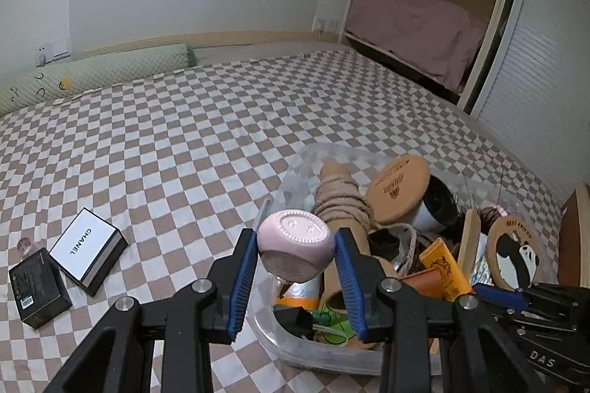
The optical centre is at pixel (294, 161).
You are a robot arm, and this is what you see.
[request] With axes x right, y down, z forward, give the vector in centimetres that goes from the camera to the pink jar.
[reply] [0.1, 3.0, 10.1]
